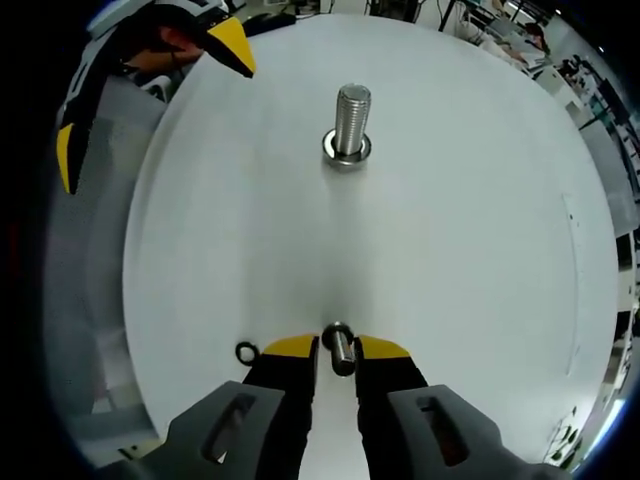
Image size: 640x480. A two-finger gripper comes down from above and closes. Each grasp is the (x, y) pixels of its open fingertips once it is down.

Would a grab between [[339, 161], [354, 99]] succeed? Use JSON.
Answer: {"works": true}

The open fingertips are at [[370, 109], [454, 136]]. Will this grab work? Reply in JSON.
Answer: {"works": false, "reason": "finger_hits_object"}

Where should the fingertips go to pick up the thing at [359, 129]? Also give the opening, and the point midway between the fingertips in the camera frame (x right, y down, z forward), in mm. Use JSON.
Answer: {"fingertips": [[317, 124], [380, 133]], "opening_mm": 41, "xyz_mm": [14, -75, 121]}

